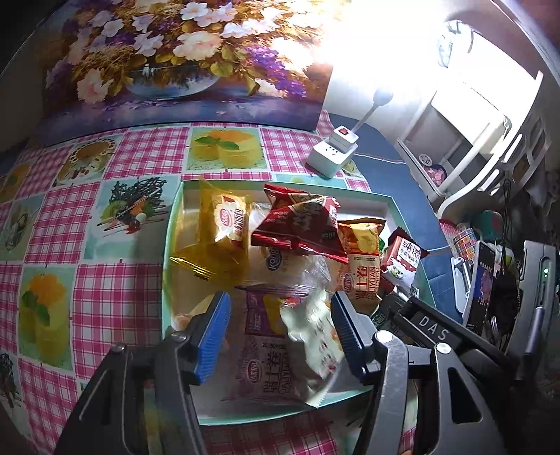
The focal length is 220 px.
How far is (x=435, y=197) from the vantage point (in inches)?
16.91

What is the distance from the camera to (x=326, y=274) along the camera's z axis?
0.193 m

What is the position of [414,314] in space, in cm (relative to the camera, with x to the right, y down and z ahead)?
(10.9, 6.0, 14.1)

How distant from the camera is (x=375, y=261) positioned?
0.620ft

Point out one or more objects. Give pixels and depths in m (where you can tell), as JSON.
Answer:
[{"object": "white-and-purple pack", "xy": [266, 371], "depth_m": 0.134}, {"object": "mint-rimmed white tray", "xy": [172, 224], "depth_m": 0.186}, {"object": "flower painting", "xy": [182, 60]}, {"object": "grey-white pack", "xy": [315, 347], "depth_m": 0.144}, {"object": "lamp", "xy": [333, 154], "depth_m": 0.305}]

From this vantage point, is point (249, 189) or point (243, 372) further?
point (249, 189)

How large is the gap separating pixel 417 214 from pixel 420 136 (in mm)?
415

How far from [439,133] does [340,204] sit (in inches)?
24.40

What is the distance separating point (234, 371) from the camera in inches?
5.40

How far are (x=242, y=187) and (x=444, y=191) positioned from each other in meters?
0.483

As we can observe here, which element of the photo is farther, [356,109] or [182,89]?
[356,109]

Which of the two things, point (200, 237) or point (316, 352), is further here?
point (200, 237)

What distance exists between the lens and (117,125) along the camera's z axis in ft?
0.880

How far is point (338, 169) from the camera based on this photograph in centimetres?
31.0

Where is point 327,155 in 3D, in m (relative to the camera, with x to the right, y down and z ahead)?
(0.073, -0.125, 0.298)

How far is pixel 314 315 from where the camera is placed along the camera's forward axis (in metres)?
0.160

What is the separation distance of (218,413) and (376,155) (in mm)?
508

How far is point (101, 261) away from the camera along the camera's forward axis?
17.1 centimetres
